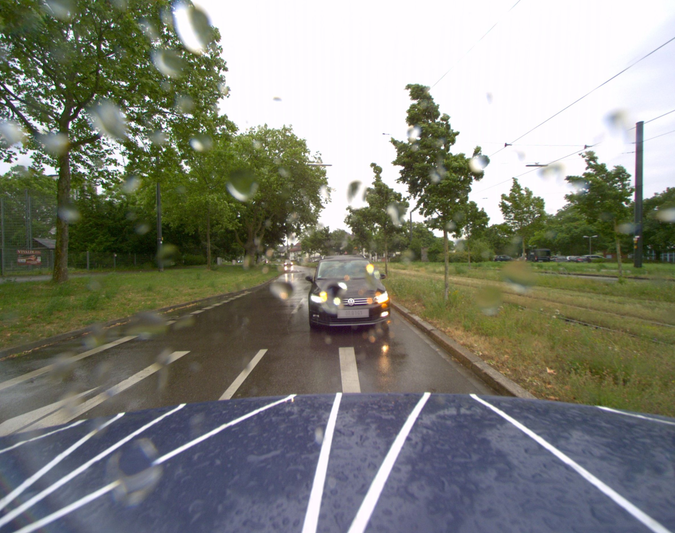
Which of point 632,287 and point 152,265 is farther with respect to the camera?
point 152,265

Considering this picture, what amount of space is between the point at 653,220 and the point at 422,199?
41.8m

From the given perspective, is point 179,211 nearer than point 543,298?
No

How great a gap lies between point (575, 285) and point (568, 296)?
2548mm

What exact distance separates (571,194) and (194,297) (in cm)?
1884

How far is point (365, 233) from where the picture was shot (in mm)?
20833

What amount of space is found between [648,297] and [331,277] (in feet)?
35.5

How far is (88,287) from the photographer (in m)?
10.7

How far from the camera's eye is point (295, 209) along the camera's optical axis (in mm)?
29443

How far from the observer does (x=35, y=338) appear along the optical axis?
558 centimetres

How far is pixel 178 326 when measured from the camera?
7.02 meters

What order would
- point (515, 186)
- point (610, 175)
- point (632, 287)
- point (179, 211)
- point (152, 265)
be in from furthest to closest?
1. point (152, 265)
2. point (179, 211)
3. point (515, 186)
4. point (610, 175)
5. point (632, 287)

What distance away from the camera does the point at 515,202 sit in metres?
17.2

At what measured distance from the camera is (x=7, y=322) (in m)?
5.75

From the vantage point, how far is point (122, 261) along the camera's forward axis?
22757 millimetres

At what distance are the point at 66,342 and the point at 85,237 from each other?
799 inches

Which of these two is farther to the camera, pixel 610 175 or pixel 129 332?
pixel 610 175

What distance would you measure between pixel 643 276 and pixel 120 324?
25.1 metres

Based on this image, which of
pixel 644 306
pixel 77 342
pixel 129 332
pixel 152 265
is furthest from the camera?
pixel 152 265

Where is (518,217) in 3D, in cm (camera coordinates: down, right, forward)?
(-316, 1168, 1668)

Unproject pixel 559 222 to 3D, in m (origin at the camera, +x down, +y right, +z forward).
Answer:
(-12.06, 61.71, 71.61)

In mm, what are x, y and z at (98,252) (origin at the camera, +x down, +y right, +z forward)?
(-1061, -18390, 20228)

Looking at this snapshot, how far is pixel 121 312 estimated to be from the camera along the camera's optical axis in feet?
25.6
